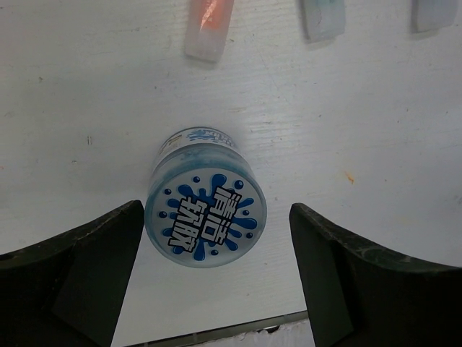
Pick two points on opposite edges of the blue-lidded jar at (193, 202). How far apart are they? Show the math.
Physical size ≈ 6.0 cm
Opposite edges: (146, 226), (252, 173)
Size in the image = √((252 − 146)² + (226 − 173)²) = 119 px
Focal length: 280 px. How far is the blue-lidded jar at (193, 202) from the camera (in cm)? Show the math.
Depth = focal length × physical size / size in the image = 280 × 6.0 / 119 = 14.1 cm
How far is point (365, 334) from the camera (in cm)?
7.1
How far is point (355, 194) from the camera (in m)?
0.237
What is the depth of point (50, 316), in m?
0.074
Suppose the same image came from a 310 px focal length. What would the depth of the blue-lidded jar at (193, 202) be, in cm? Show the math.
Depth = focal length × physical size / size in the image = 310 × 6.0 / 119 = 15.6 cm
